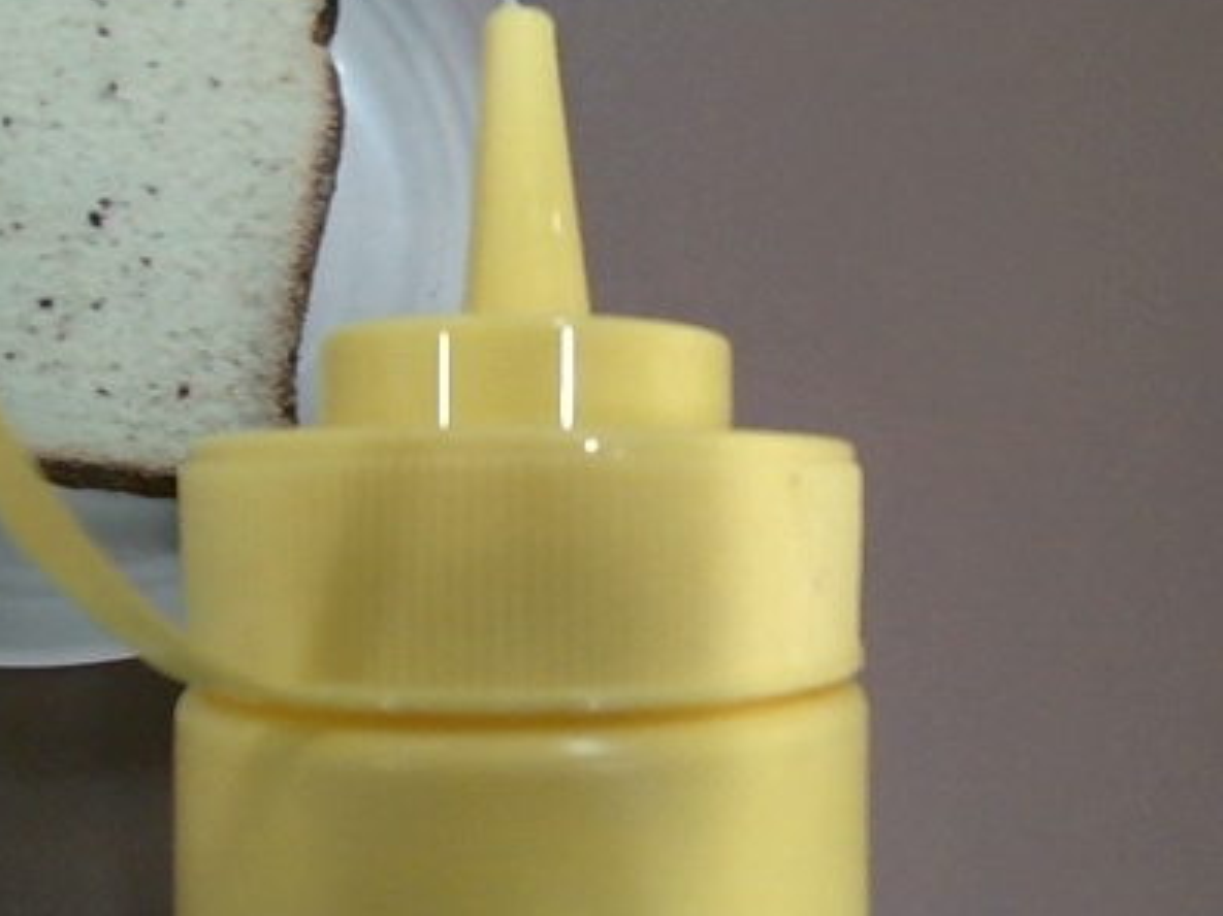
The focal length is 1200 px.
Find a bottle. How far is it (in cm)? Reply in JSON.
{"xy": [521, 895], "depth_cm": 8.1}
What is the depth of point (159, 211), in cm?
24.0
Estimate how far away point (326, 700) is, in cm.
8.3
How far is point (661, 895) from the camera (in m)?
0.08
